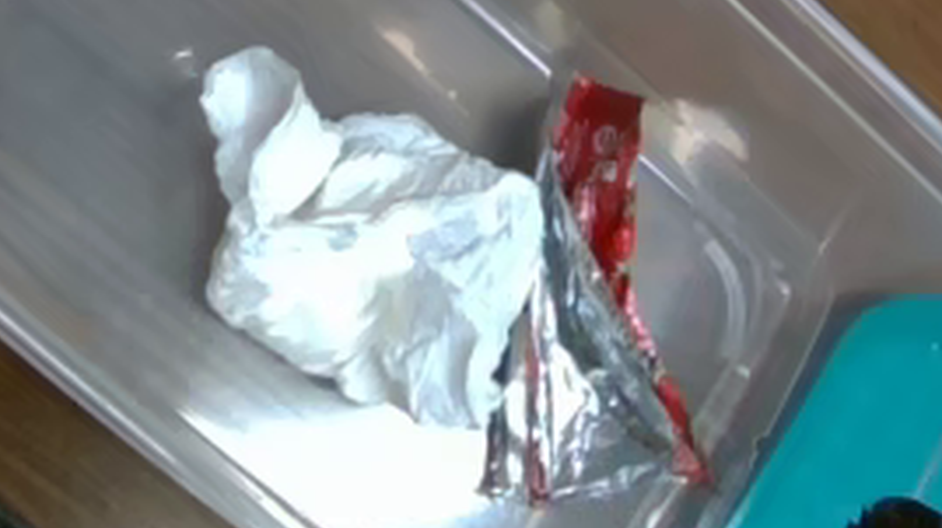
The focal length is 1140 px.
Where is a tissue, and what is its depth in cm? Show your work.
Location: (383, 229)
Edges: (223, 184), (512, 318)
Span in the image = √((512 − 223)² + (318 − 184)²) = 319 px
Physical span ≈ 8.9 cm
Depth = focal length × physical span ÷ span in the image = 1140 × 8.9 ÷ 319 = 31.8 cm
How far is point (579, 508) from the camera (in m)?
0.355
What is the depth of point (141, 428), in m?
0.325
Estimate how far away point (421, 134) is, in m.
0.334
